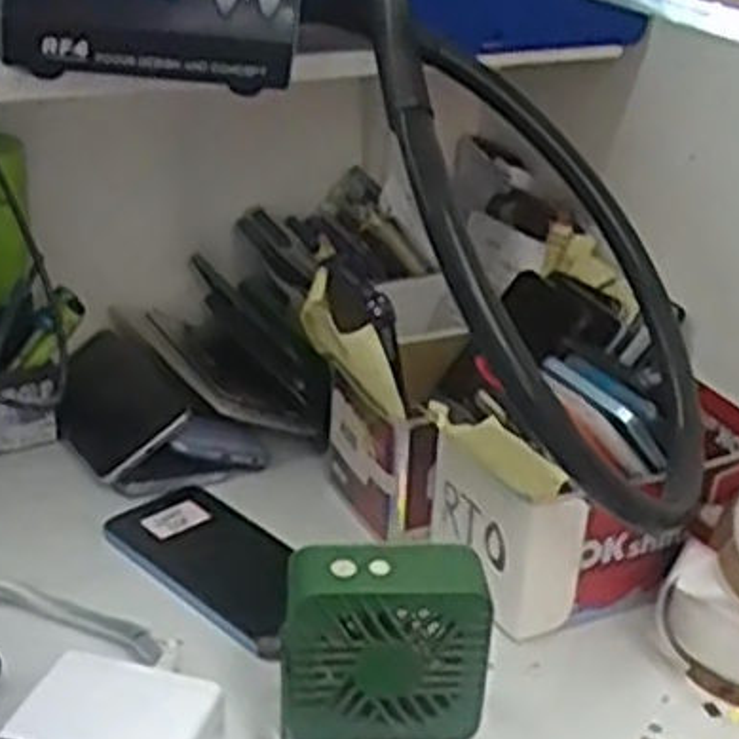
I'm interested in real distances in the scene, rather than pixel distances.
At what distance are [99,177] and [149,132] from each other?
0.193ft

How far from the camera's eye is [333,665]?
576 millimetres

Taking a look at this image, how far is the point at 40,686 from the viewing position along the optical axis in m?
0.57

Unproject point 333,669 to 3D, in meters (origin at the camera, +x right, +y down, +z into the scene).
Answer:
(-0.017, 0.143, 0.577)

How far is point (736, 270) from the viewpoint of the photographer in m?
0.78

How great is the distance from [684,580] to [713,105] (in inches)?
12.02

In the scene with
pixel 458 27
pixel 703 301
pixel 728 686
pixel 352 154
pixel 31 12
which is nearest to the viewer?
pixel 31 12

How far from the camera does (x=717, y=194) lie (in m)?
0.77

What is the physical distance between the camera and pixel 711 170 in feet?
2.54

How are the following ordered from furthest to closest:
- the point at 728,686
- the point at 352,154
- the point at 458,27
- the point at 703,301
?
1. the point at 352,154
2. the point at 703,301
3. the point at 458,27
4. the point at 728,686

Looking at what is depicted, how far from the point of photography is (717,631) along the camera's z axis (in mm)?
640

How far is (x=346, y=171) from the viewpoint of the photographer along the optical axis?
3.004 ft

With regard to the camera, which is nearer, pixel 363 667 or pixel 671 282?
pixel 363 667

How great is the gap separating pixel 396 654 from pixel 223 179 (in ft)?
1.29

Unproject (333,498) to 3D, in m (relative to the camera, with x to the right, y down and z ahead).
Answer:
(-0.024, 0.085, 0.800)

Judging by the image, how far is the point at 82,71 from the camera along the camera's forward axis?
627 millimetres

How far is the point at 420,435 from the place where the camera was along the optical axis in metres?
0.71

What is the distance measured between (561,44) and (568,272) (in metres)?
0.15

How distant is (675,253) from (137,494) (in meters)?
0.38

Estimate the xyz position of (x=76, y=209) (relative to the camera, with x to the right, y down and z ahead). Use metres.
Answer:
(-0.194, -0.106, 0.799)

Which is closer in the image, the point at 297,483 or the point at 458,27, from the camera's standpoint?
the point at 458,27

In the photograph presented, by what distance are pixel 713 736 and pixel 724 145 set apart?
0.36 metres

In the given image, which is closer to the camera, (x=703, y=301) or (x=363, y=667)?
(x=363, y=667)
